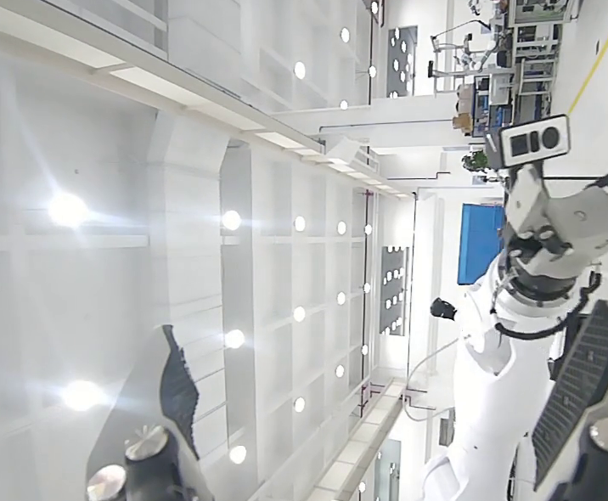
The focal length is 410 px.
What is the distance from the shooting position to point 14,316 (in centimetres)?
283.1

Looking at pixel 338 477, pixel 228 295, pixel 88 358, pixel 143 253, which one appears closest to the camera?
pixel 88 358

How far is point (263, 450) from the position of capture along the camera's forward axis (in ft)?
16.422

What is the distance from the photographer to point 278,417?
5260mm

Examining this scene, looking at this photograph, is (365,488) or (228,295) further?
(365,488)

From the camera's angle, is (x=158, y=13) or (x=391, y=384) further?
(x=391, y=384)

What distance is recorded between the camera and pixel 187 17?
13.446ft

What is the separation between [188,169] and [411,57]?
15.606ft

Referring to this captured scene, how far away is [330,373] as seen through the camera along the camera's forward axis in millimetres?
6197

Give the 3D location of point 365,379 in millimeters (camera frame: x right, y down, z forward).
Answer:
(1122, 2210, 6774)

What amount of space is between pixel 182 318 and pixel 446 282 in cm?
441.6

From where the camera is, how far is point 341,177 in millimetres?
6673

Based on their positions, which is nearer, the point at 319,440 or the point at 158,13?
the point at 158,13

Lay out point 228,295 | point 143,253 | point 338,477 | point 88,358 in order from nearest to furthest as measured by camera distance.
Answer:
point 88,358 → point 143,253 → point 228,295 → point 338,477

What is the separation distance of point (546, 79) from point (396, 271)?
353.5cm

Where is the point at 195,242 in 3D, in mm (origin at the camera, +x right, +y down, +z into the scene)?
(-995, -86, 4046)

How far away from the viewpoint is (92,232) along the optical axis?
3.313 metres

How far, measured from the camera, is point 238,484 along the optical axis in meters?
4.571

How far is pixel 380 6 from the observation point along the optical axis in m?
7.112

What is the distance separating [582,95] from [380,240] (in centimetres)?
362.9

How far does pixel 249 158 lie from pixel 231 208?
602 mm

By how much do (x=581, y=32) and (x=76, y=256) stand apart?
551.6 centimetres

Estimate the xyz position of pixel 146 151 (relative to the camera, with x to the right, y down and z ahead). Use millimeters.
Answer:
(-1337, -864, 3788)
